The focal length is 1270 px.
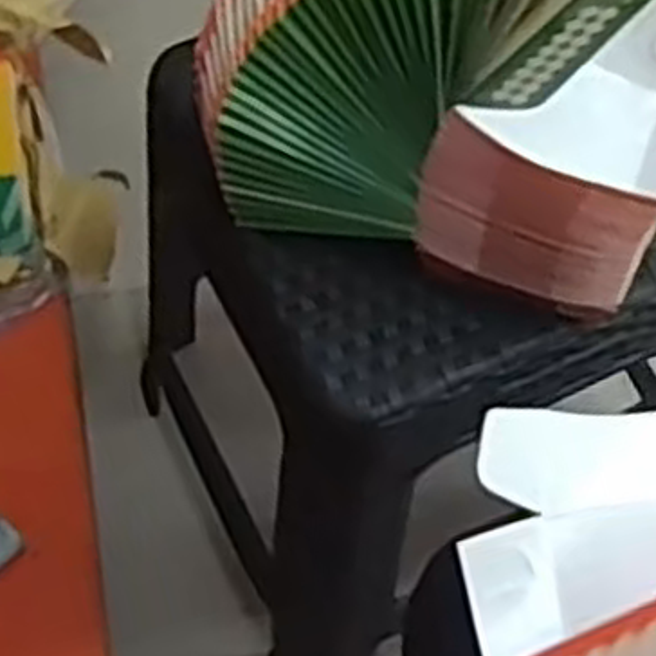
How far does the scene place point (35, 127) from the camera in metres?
0.970

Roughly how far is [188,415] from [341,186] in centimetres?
37.7

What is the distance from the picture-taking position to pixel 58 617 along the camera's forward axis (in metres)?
0.877

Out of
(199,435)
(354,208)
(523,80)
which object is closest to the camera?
(523,80)

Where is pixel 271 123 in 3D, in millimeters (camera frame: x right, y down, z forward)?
(-27, -99, 621)

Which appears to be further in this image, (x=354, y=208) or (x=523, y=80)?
(x=354, y=208)

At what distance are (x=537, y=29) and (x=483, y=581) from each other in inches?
9.35

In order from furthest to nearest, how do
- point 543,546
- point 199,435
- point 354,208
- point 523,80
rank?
point 199,435 → point 354,208 → point 523,80 → point 543,546

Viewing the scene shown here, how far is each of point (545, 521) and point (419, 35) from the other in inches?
8.76

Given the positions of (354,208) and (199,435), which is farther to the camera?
(199,435)

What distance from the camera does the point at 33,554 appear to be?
35.09 inches

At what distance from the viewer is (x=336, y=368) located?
0.672 metres

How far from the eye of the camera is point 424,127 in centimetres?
58.4

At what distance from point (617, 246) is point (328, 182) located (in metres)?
0.147

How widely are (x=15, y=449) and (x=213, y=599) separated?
0.782 feet

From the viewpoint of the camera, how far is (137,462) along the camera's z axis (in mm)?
1086

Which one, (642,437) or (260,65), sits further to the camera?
(260,65)

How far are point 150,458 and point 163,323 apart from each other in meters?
0.136

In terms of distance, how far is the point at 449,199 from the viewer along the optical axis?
24.12 inches

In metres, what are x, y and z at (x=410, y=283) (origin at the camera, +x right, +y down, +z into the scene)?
(0.044, -0.024, 0.690)

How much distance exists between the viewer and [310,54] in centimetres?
56.8

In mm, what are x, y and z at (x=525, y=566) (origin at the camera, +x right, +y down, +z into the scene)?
(64, 78, 411)

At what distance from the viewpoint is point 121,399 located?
109.4 cm
